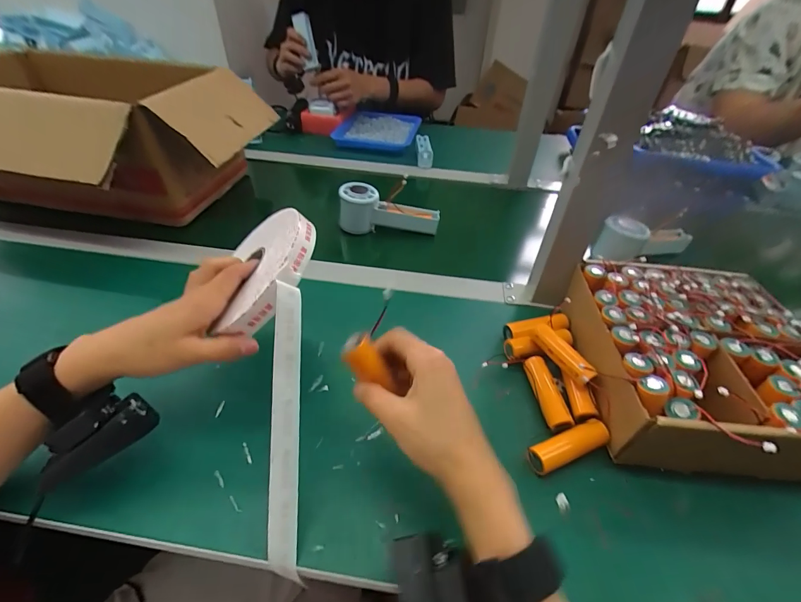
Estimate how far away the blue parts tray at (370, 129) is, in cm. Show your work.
Edges: (335, 128), (416, 135)
Real size ≈ 18.7 cm
Size in pixels = sqrt((416 - 335)^2 + (135 - 128)^2) = 81 px
Focal length ≈ 370 px
Depth = focal length * real size / size in pixels = 370 * 18.7 / 81 = 85.4 cm
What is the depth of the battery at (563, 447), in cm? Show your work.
Edges: (530, 464), (607, 428)
Real size ≈ 7.1 cm
Size in pixels = sqrt((607 - 530)^2 + (464 - 428)^2) = 85 px
Depth = focal length * real size / size in pixels = 370 * 7.1 / 85 = 30.9 cm
